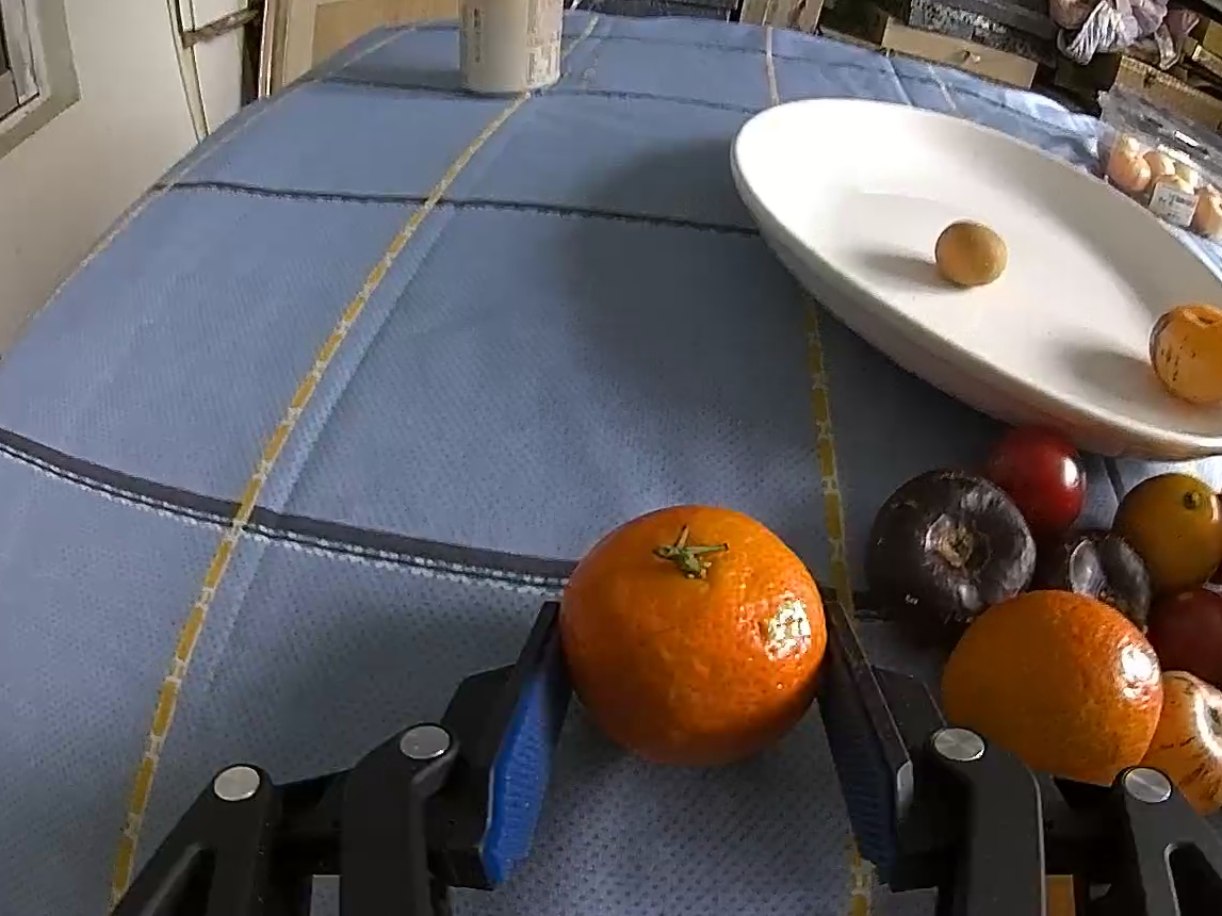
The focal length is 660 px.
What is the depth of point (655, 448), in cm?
17.9
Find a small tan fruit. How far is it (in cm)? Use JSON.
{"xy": [966, 254], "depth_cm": 22.8}
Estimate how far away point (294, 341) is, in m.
0.19
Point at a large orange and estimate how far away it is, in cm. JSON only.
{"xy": [694, 633], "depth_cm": 9.7}
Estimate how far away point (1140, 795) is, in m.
0.06
